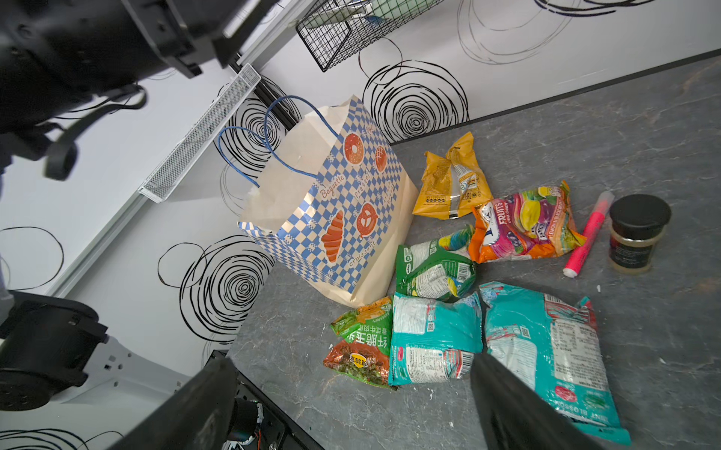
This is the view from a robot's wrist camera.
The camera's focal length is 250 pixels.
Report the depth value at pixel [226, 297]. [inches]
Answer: 30.9
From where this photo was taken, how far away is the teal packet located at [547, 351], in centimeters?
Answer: 28.6
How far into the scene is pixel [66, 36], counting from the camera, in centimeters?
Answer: 13.5
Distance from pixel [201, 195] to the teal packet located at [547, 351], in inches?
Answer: 33.0
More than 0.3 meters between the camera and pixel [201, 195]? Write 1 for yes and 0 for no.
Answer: 1
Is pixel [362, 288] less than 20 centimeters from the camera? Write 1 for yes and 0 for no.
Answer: 0
